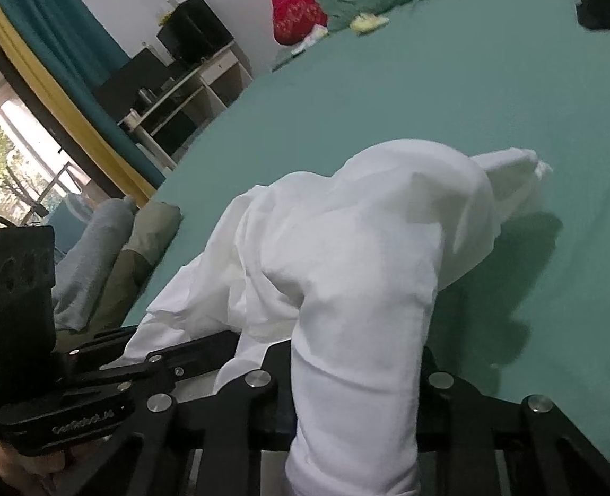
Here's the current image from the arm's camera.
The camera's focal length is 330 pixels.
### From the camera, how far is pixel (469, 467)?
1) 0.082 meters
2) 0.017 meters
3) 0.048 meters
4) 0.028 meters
3

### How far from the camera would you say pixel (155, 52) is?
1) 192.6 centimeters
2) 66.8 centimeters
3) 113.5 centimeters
1

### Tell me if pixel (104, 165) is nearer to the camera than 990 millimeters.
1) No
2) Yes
1

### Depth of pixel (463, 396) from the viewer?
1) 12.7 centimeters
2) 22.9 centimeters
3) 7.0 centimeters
3

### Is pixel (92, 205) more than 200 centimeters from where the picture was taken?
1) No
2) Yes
1

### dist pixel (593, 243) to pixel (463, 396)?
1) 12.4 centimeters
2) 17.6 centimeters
2

